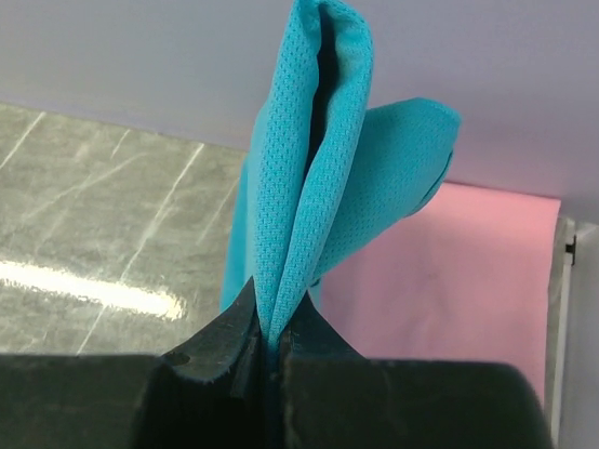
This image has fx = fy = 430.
- Would the spot at pixel (117,167) be farther from the viewpoint than the spot at pixel (256,209)?
= yep
- Would the spot at pixel (474,34) be farther from the viewpoint than the spot at pixel (477,274)?
= nope
- Would the spot at pixel (521,78) be farther from the viewpoint than the spot at pixel (145,106)?
= nope
- What depth does the camera see the spot at pixel (69,107) at in cm?
= 36.3
